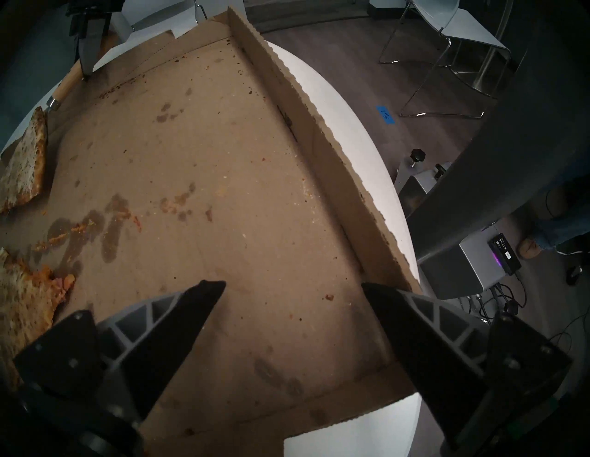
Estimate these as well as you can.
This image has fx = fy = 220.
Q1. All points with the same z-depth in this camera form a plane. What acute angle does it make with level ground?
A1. 21°

